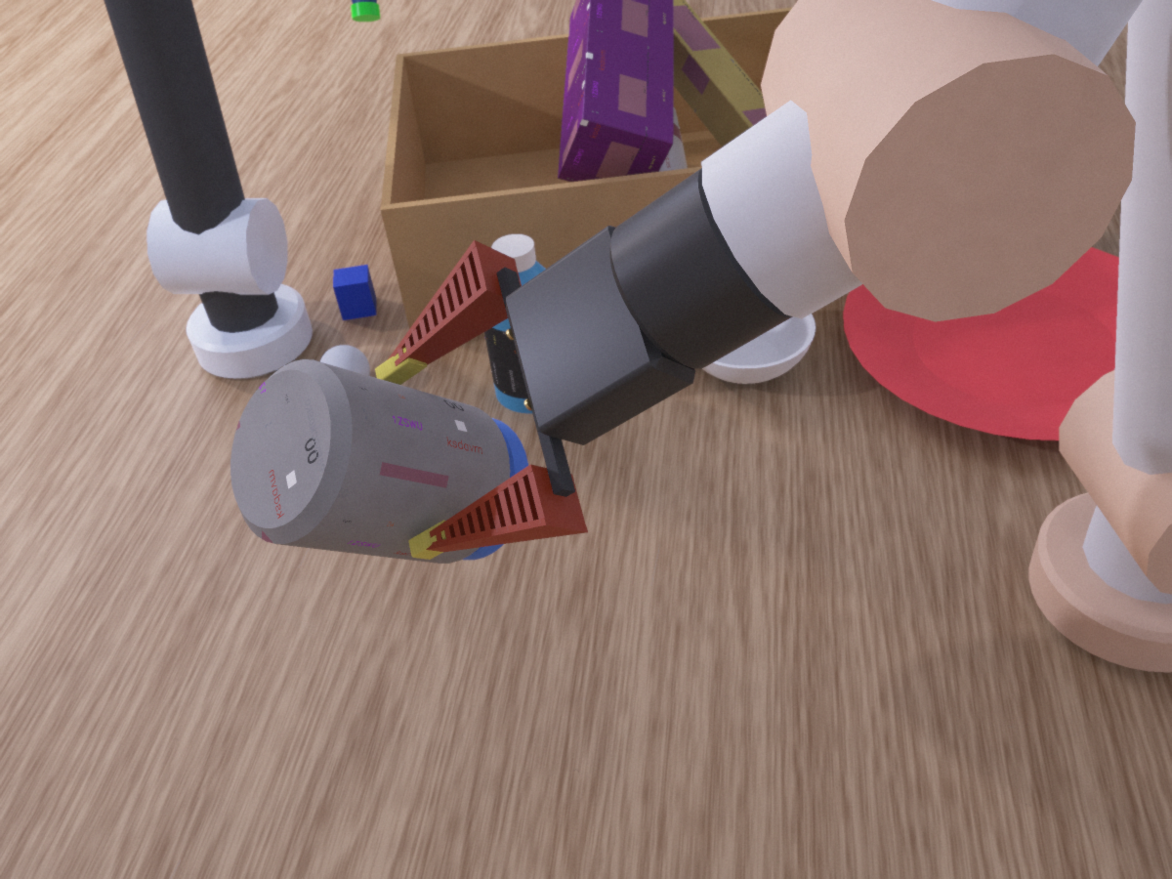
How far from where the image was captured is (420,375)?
2.829 ft

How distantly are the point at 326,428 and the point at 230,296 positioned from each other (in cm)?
46.1

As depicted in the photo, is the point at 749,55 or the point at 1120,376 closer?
the point at 1120,376

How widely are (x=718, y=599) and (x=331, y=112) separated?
2.746 feet

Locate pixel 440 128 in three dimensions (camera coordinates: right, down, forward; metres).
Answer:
(-0.150, -0.321, 1.094)

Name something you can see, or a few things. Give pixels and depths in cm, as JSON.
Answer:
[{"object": "box", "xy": [617, 89], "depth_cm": 83.3}]

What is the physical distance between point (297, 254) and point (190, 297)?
0.349 ft

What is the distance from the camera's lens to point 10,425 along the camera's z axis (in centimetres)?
85.9

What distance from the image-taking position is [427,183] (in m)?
1.090

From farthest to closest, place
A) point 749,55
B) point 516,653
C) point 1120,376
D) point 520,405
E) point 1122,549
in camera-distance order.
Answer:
point 749,55 > point 520,405 > point 516,653 > point 1122,549 > point 1120,376

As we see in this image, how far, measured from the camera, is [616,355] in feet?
1.329

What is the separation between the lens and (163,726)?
635mm

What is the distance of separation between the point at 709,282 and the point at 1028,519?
42.2 cm

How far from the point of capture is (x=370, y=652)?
662 millimetres

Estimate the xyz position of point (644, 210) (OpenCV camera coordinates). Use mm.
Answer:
(22, -86, 397)

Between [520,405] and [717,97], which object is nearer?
[520,405]

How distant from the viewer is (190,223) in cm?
80.3

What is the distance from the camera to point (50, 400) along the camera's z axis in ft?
2.882
